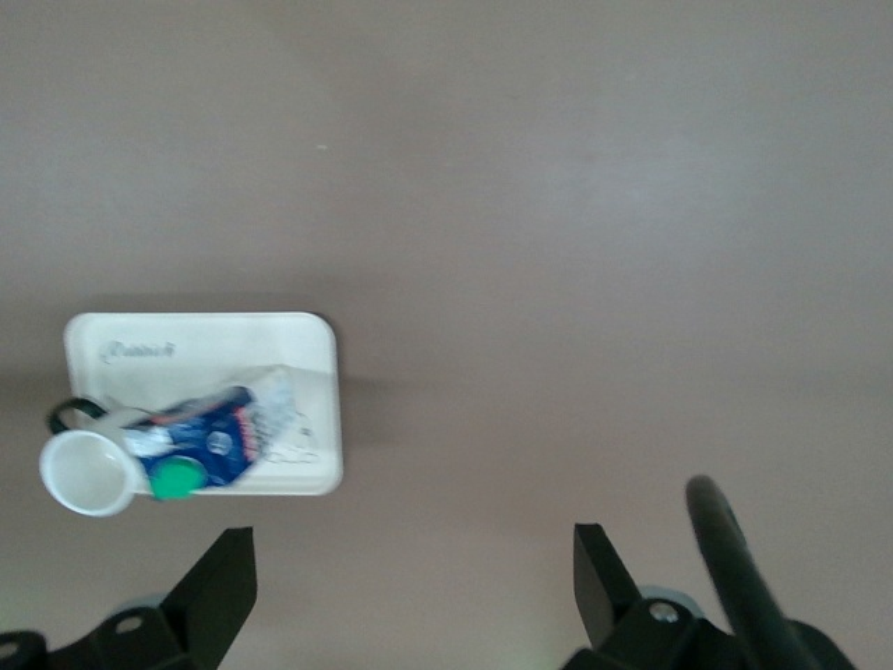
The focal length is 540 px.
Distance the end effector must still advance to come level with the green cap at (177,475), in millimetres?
approx. 252 millimetres

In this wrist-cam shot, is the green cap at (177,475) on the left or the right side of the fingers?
left

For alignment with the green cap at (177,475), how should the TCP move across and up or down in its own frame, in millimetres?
201 millimetres left; 78 millimetres down

